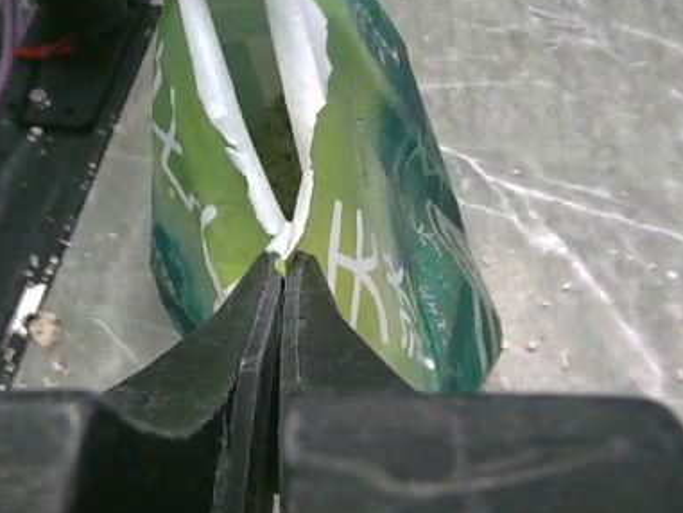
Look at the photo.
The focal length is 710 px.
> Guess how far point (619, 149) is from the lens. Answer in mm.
401
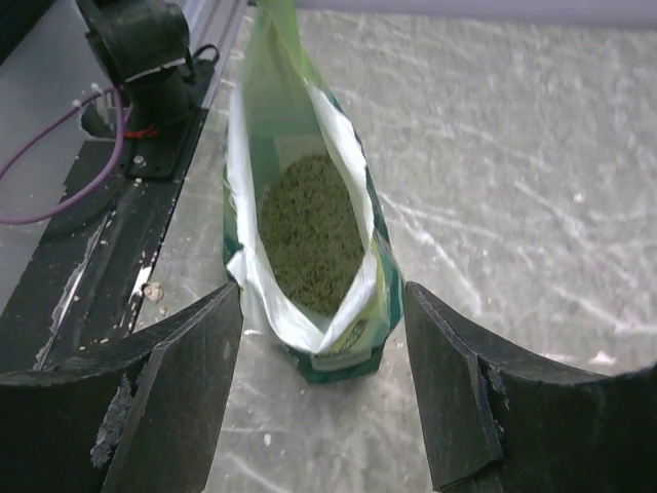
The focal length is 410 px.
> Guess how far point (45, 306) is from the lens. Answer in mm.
361
